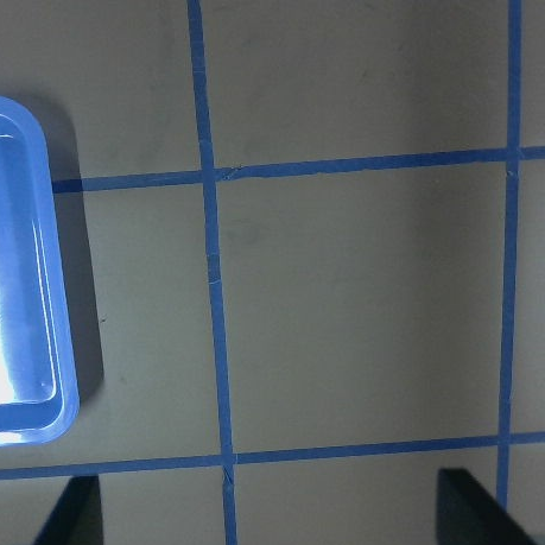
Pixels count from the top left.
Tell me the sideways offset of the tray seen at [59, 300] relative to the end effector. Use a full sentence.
To line the gripper up with the tray seen at [59, 300], it needs to move 13.7 centimeters left.
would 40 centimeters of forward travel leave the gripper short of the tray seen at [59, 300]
no
